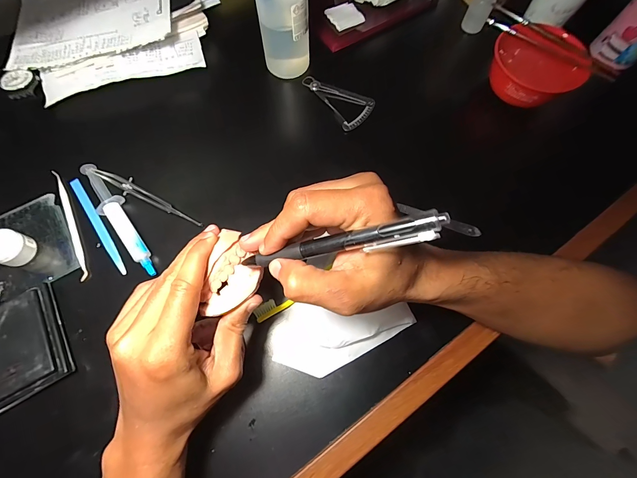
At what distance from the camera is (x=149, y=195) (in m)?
0.341

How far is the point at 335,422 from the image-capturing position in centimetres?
49.2

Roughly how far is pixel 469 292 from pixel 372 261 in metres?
0.091

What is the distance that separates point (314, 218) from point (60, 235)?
1.055 feet

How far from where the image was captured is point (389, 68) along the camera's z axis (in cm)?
59.2

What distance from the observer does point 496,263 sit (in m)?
0.232

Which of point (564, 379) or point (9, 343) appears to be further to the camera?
point (564, 379)

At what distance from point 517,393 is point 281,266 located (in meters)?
0.376

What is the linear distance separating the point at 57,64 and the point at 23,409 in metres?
0.413

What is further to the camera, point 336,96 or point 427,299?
point 336,96

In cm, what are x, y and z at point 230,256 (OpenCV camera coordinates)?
(-6.6, 1.3, 22.3)

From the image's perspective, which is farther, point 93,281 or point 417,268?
point 93,281

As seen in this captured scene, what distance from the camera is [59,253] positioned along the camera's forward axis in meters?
0.331

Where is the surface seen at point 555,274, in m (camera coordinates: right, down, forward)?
(0.190, 0.028, 0.238)

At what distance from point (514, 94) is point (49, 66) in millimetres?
582

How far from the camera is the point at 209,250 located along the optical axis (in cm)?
21.4

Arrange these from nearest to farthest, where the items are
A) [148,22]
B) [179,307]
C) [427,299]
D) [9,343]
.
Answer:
[179,307] < [427,299] < [9,343] < [148,22]

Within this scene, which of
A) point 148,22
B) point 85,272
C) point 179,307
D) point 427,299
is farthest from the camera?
point 148,22

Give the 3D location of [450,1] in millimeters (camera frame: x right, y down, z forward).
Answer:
(222, -397, 499)

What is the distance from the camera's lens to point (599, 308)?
240 millimetres

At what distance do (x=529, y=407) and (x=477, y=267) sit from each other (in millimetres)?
269

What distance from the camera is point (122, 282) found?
311 millimetres

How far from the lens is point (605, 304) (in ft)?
0.796
